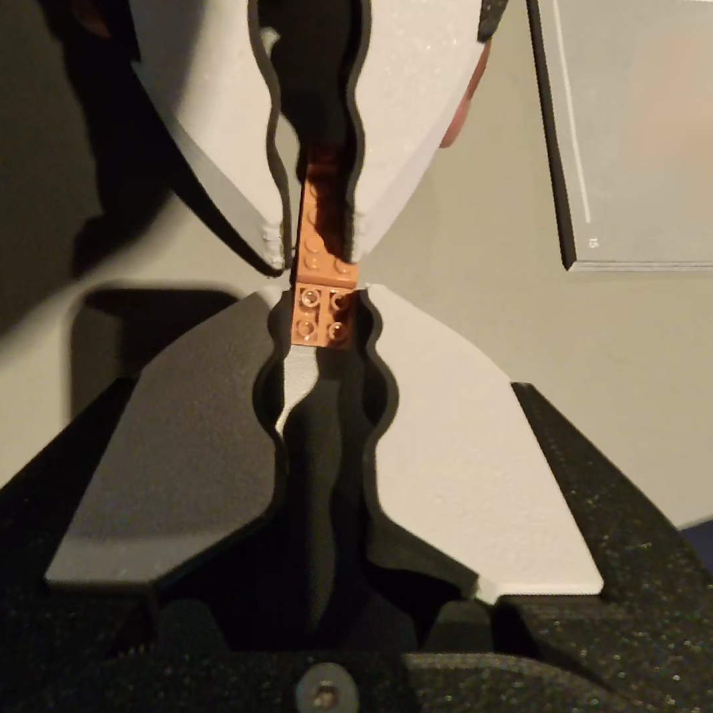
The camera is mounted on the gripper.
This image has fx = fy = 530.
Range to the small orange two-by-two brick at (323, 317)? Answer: Roughly 13.9 centimeters from the viewpoint.
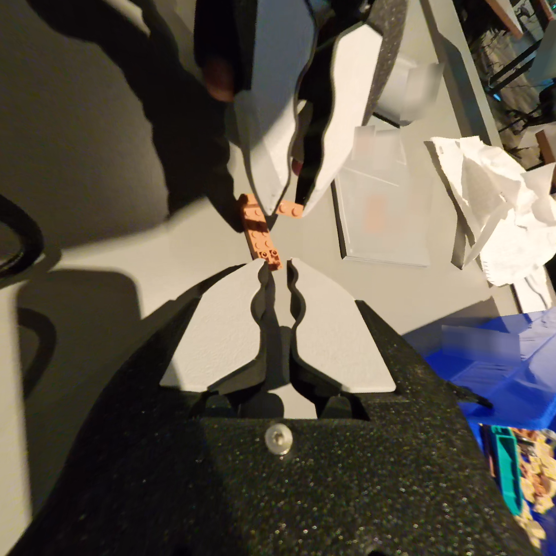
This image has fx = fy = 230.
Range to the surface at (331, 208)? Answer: Roughly 21.3 centimeters from the viewpoint.
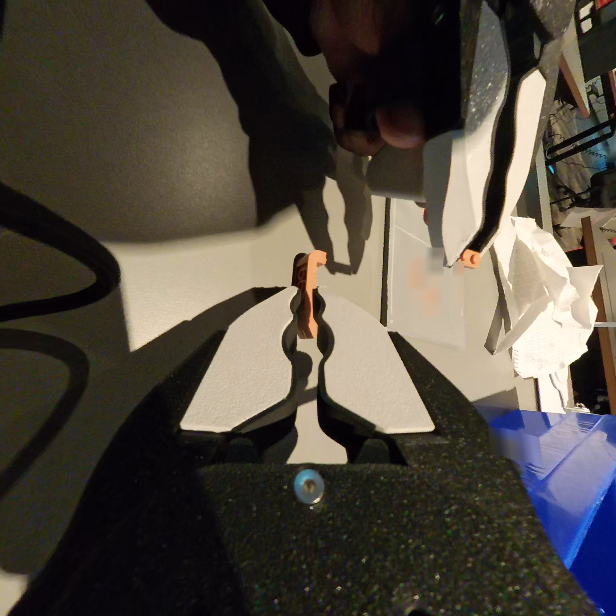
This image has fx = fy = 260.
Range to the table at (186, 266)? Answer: Roughly 13.4 centimeters from the viewpoint.
